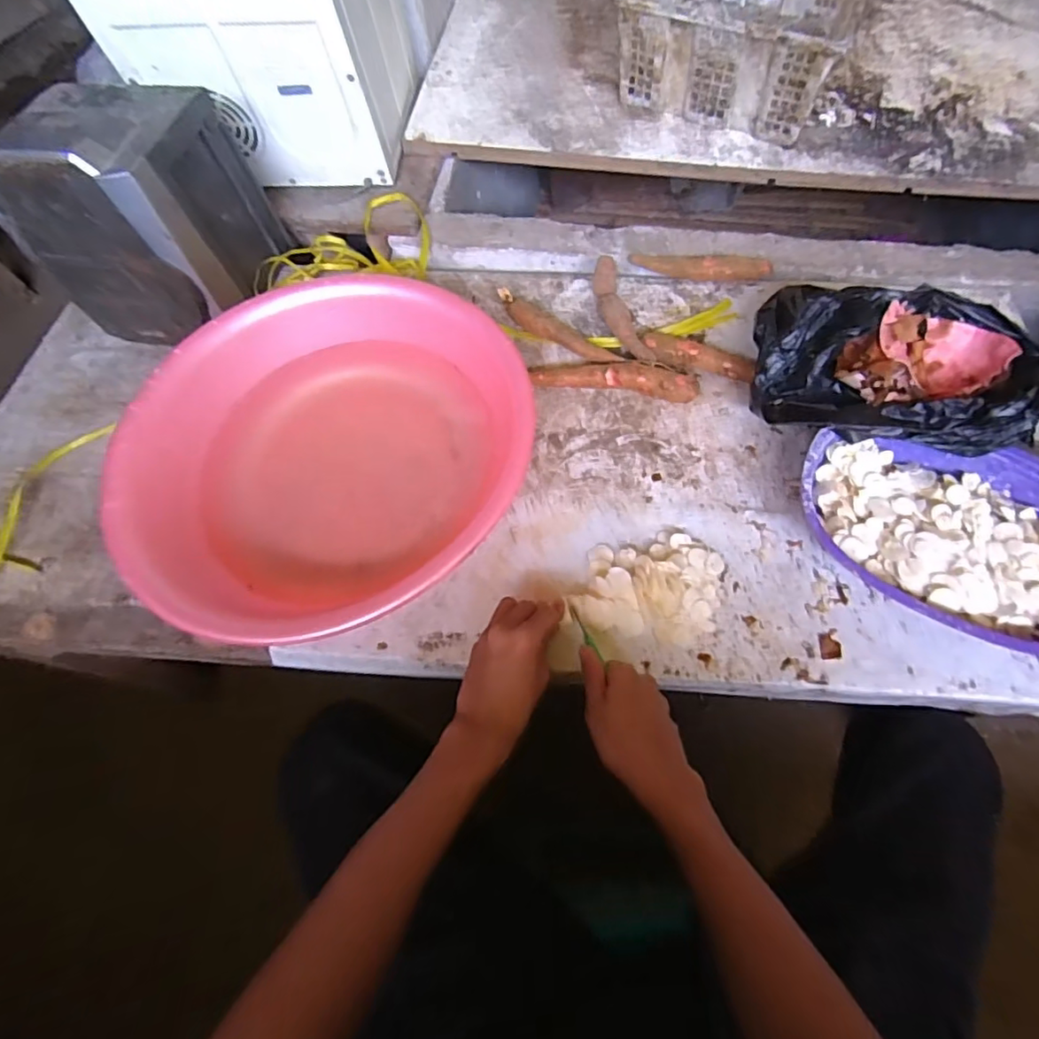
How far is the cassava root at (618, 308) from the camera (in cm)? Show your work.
Edge pixels: (601, 256), (646, 363)
Real span ≈ 15.7 cm
Span in the image = √((646 - 601)² + (363 - 256)²) = 116 px
Focal length ≈ 570 px
Distance from the camera = focal length × real span / span in the image = 570 × 15.7 / 116 = 77.1 cm
